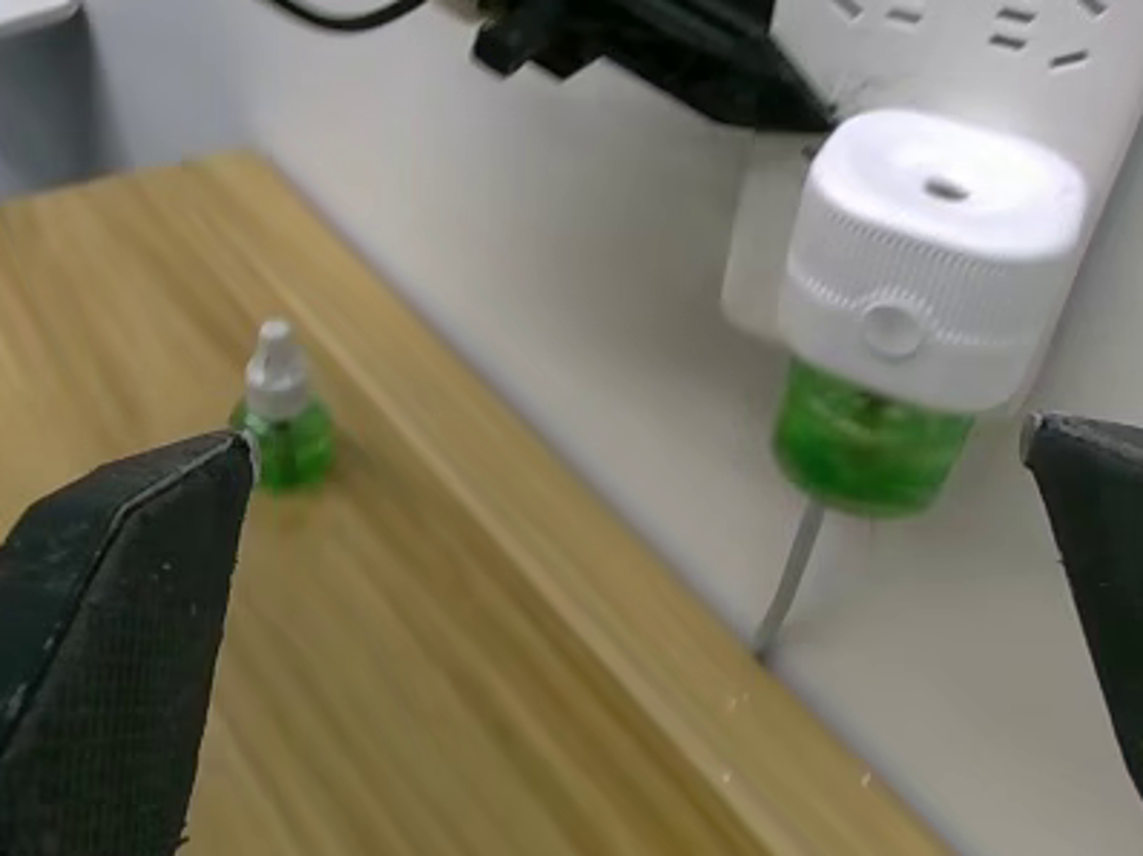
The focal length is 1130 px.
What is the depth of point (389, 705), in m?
0.432
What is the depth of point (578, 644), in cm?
46.7
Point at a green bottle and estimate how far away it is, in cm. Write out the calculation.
Position in the image: (282, 417)
Edge pixels: (254, 356), (308, 486)
Apparent size = sqrt((308 - 254)**2 + (486 - 356)**2) = 141 px
Physical size ~ 6.7 cm
Distance = focal length * physical size / apparent size = 1130 * 6.7 / 141 = 53.7 cm
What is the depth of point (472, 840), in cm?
39.2
